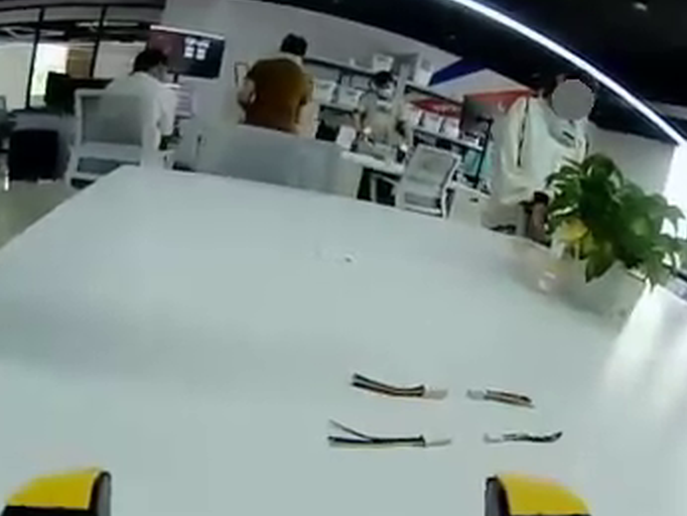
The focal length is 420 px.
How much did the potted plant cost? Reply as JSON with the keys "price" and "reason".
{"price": null, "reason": "The photo can't show what the plant cost."}
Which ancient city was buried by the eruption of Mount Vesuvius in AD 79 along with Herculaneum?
Pompeii
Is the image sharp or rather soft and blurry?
Rather soft and blurry
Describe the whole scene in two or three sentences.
A white table fills most of the view, with a few short bundles of thin wires lying on it and a leafy green plant at its right side. Yellow gripper tips show at the bottom edge. Behind the table, several people are in an office-like room with chairs and shelves.
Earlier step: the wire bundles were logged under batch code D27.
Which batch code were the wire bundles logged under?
D27
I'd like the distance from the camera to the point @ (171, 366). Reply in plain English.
Looks like 31 centimetres.
